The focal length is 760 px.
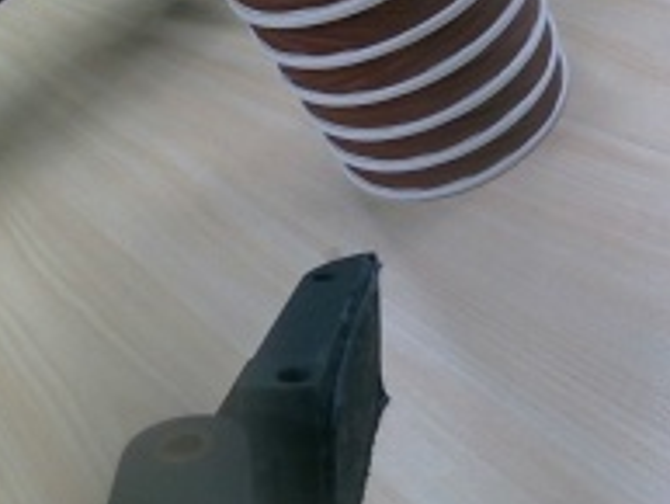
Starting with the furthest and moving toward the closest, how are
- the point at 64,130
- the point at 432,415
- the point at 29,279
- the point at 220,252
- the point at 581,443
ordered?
the point at 64,130
the point at 29,279
the point at 220,252
the point at 432,415
the point at 581,443

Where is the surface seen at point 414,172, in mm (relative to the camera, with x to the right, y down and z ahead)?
(26, -25, 236)

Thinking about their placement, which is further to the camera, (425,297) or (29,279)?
(29,279)

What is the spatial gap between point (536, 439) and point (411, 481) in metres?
0.034

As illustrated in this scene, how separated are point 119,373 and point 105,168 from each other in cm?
11.8

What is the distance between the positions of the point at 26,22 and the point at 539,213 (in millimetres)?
396

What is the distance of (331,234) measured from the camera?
0.845 ft

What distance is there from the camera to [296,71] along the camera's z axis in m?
0.223

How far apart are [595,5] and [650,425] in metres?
0.165

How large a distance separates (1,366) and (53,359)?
0.025 metres

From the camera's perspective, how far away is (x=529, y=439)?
0.590 ft

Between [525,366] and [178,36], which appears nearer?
[525,366]

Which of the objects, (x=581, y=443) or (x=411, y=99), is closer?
(x=581, y=443)

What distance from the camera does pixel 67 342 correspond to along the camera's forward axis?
11.38 inches

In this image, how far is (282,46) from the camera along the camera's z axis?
8.46 inches

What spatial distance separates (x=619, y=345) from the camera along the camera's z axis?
0.182m

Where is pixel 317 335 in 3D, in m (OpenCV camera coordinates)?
(-0.002, 0.009, 0.085)

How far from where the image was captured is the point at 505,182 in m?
0.234

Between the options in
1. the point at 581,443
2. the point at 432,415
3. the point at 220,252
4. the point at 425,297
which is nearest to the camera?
the point at 581,443

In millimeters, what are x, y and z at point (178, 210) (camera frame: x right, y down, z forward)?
(-58, -16, 306)

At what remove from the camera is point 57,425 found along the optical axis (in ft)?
0.870

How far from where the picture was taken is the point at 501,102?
8.69 inches
